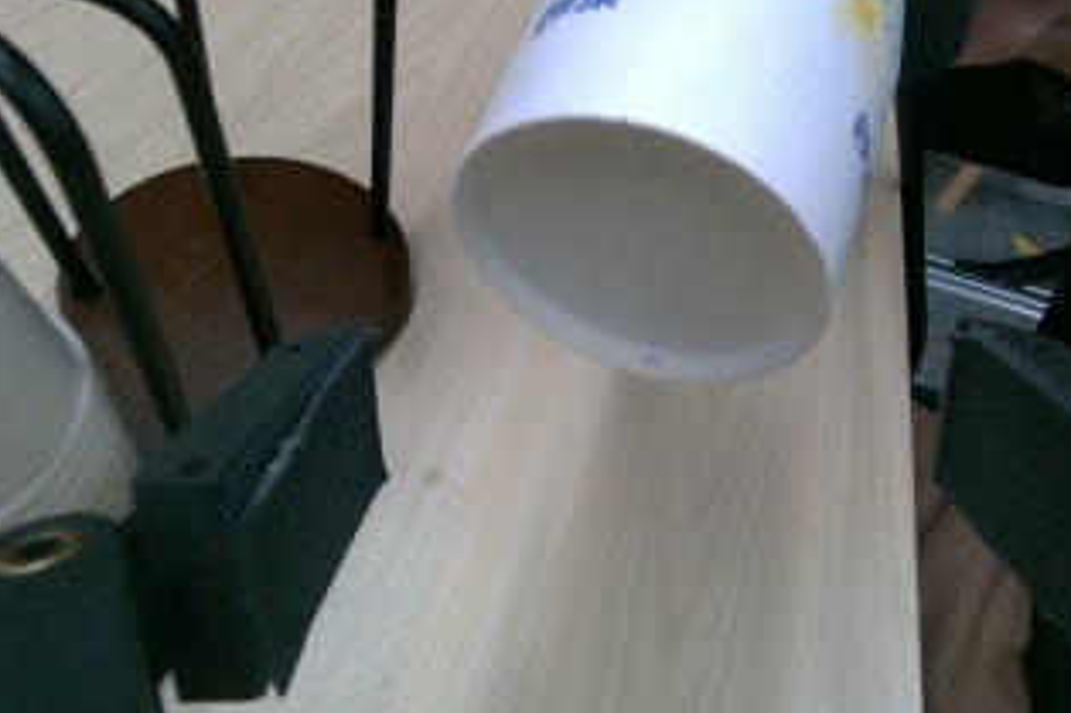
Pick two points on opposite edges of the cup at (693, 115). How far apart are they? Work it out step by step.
True span ≈ 4.9 cm
Edge pixels: (509, 65), (868, 164)
Span in pixels = √((868 − 509)² + (164 − 65)²) = 372 px
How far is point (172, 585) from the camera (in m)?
0.064
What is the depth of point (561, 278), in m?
0.110
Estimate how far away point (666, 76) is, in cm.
8.6
